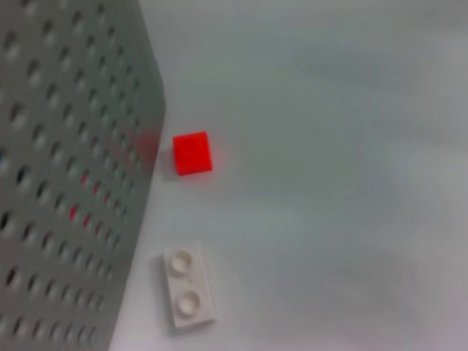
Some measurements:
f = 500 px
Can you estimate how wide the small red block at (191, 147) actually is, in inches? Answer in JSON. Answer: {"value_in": 0.6}
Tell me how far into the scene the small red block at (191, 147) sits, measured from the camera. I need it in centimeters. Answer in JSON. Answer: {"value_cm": 22.3}
